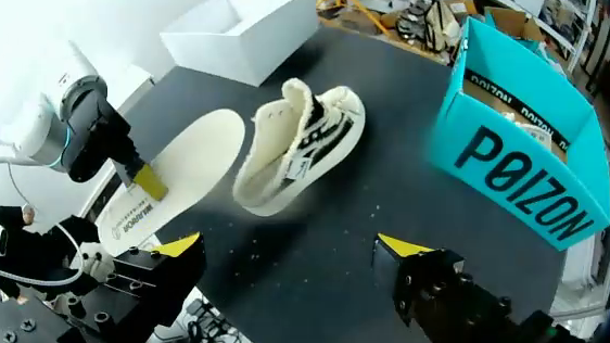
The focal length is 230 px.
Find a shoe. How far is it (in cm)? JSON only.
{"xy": [305, 135], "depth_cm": 27.6}
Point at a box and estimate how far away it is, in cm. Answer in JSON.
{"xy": [240, 34], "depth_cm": 38.8}
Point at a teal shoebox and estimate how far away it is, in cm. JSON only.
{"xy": [469, 134], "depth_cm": 23.1}
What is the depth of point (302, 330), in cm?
24.4
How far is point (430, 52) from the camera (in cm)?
136.7
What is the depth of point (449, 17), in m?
1.16
